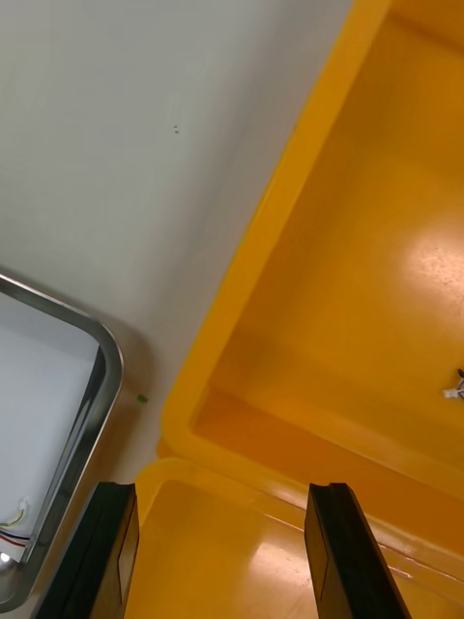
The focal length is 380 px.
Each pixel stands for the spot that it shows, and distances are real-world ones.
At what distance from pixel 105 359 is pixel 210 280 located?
0.088m

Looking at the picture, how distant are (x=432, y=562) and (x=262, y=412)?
0.442 ft

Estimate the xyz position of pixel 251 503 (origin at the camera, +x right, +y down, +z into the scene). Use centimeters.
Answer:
(1.7, 11.5, 22.4)

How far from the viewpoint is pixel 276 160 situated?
251mm

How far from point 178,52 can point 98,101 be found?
61 mm

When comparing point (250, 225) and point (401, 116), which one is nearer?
point (250, 225)

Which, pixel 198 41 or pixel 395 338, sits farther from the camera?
pixel 395 338

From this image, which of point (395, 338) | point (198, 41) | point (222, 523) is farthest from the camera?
point (222, 523)

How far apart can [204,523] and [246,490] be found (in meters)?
0.105

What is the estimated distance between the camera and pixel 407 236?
0.255m

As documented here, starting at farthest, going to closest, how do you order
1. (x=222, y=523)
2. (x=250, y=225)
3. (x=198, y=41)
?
(x=222, y=523) > (x=198, y=41) > (x=250, y=225)

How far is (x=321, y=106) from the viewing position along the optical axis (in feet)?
0.604

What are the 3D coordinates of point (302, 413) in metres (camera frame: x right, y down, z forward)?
(0.058, 0.077, 0.281)

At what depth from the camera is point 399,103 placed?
24.1 centimetres

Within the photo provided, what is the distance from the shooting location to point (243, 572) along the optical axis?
30.7 cm

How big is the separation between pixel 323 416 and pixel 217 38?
26.5 centimetres

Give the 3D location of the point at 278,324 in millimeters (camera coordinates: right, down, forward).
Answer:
(39, 11, 270)

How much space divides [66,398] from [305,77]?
27.7 centimetres

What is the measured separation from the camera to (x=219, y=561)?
306mm

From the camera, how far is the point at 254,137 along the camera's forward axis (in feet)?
0.816

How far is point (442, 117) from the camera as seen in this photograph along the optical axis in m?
0.242

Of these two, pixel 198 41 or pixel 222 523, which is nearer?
pixel 198 41

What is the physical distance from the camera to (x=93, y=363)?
27.5 cm
